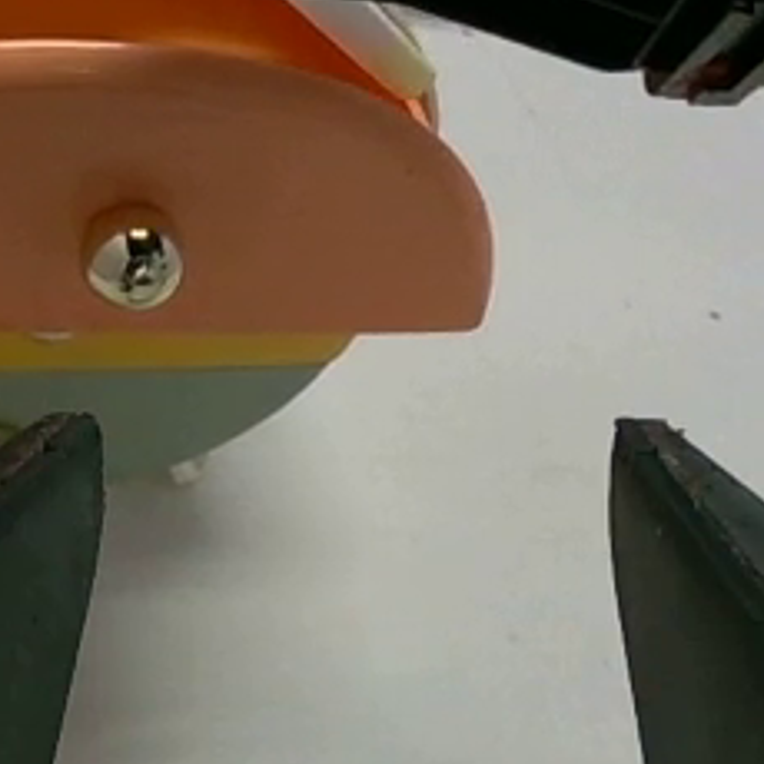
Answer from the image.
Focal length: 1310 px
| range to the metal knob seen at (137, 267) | 27.9 cm. |
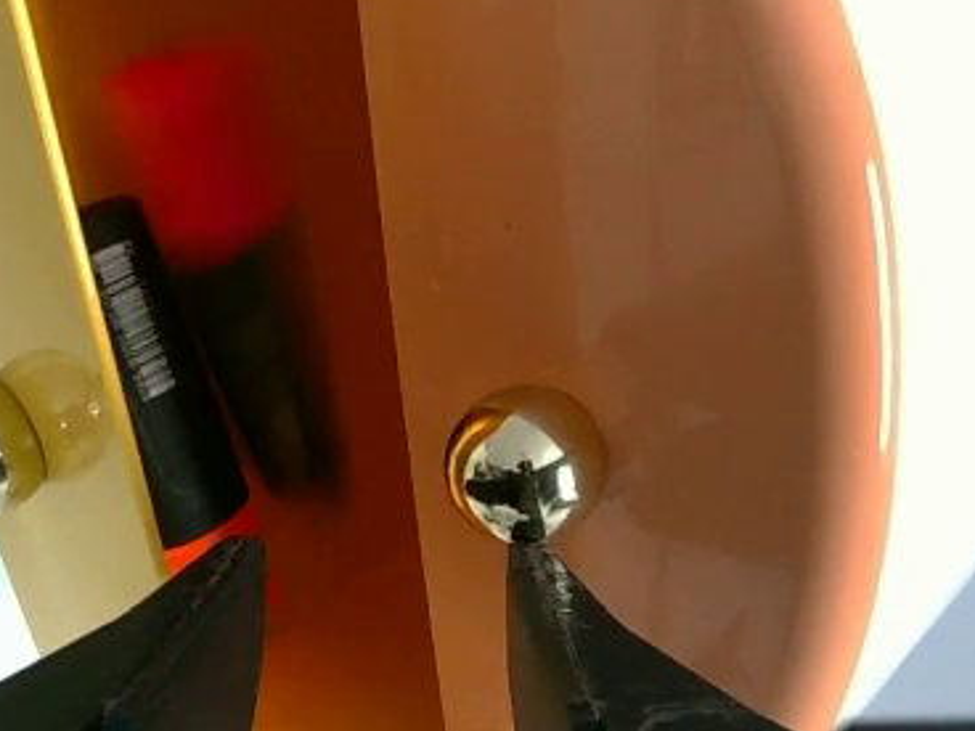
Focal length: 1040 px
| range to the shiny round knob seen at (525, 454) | 14.3 cm. |
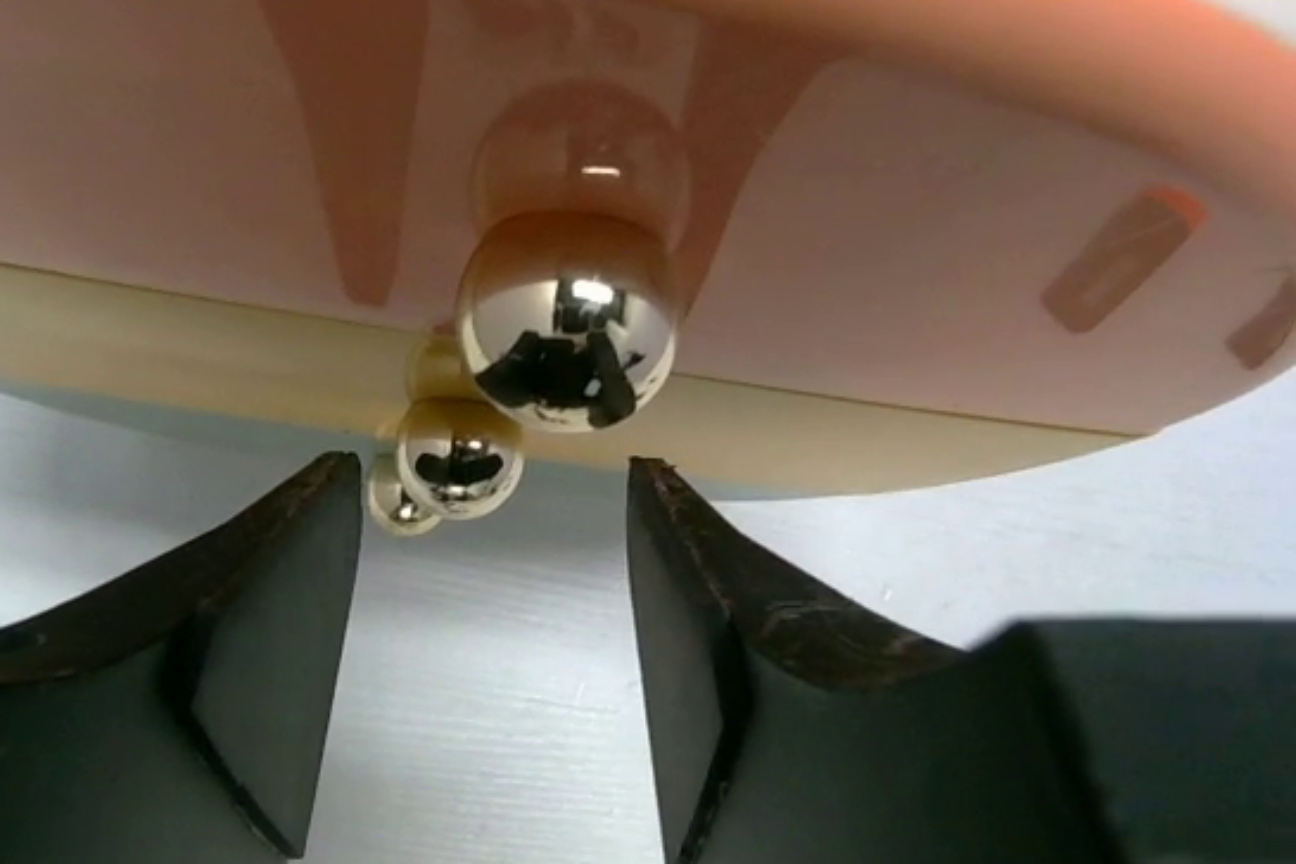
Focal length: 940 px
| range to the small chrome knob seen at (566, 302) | 8.9 cm. |
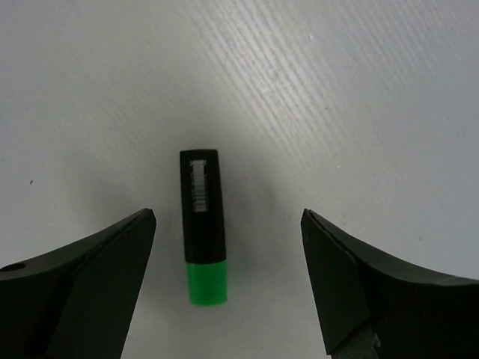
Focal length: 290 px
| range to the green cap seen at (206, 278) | 18.9 cm. |
